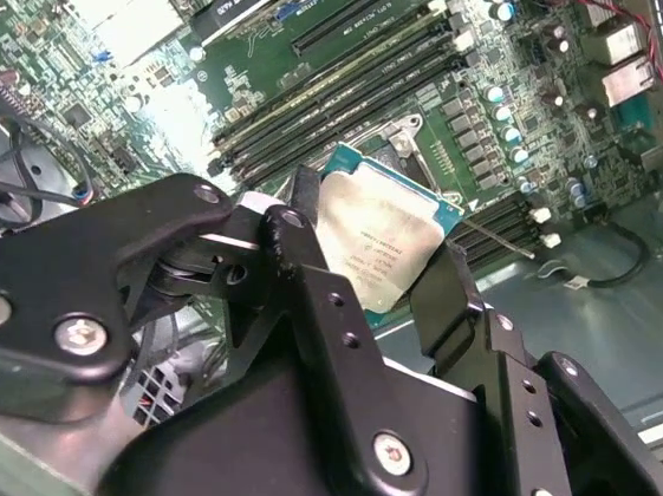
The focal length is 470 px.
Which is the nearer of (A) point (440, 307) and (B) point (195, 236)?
(B) point (195, 236)

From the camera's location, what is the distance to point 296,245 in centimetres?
10.2

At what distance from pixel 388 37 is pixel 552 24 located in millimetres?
87

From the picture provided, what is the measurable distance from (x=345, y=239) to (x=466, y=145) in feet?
0.513

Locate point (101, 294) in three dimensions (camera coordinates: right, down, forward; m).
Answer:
(-0.033, 0.007, 0.068)

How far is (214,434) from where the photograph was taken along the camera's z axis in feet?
0.197

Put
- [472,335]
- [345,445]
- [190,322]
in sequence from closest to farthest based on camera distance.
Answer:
[345,445], [472,335], [190,322]

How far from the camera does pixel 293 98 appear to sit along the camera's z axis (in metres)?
0.263

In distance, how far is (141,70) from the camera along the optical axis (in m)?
0.256

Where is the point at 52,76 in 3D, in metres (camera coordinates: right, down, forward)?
(-0.152, -0.094, 0.257)

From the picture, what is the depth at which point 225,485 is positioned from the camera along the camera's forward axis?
0.055 meters

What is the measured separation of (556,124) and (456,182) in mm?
66

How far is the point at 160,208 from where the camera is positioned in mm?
92

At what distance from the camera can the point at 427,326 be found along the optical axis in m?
0.137

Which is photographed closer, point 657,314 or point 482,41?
point 657,314

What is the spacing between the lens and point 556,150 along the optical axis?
0.279 metres

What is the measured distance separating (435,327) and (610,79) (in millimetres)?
184

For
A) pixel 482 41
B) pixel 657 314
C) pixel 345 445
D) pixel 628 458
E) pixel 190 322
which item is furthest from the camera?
pixel 190 322

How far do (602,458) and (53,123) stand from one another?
0.982 feet

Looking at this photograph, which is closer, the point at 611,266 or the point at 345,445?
the point at 345,445

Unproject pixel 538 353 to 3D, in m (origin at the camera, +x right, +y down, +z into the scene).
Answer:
(0.113, 0.058, 0.251)

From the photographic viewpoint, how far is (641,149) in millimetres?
259

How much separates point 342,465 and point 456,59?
23.1 cm
